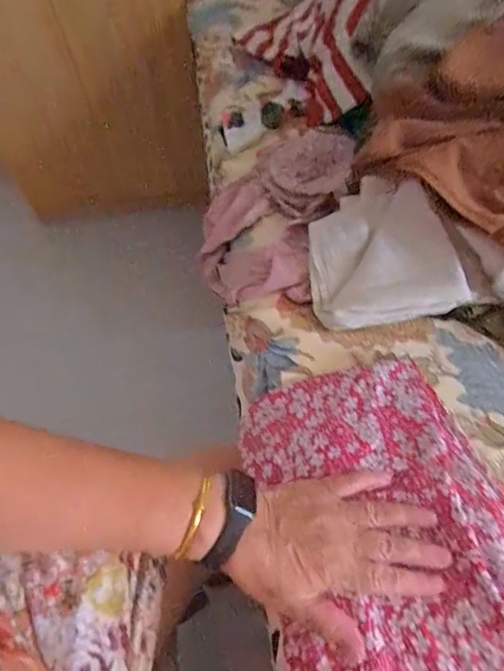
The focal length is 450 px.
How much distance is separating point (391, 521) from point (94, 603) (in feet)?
0.86

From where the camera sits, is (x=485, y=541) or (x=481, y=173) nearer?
(x=485, y=541)

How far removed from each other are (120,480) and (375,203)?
1.275 ft

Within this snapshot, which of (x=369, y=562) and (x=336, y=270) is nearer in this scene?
(x=369, y=562)

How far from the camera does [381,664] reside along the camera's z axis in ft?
1.04

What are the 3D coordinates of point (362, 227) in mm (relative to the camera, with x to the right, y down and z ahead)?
(124, -122, 508)

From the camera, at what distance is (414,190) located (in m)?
0.48

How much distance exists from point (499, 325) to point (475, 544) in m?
0.23

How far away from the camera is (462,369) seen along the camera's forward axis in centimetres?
45.1

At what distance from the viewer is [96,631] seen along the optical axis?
374mm

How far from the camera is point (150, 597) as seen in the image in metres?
0.42

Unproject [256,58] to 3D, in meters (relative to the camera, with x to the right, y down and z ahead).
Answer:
(0.008, -0.523, 0.849)

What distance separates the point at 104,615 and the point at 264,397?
237 millimetres

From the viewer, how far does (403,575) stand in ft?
1.13

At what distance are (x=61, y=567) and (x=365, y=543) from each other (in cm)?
26.3

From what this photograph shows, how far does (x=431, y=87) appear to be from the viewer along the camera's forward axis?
491 mm

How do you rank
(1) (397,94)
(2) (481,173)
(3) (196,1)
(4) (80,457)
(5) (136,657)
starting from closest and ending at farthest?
(4) (80,457) < (5) (136,657) < (2) (481,173) < (1) (397,94) < (3) (196,1)

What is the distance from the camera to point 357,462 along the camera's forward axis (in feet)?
1.28

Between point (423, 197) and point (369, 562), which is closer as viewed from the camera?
point (369, 562)

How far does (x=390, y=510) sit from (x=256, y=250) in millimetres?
334

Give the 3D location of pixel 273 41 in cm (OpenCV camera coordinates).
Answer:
(3.9, -53.7, 81.9)

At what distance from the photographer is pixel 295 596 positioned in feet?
1.09

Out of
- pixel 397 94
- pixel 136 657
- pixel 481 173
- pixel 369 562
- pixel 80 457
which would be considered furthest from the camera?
pixel 397 94
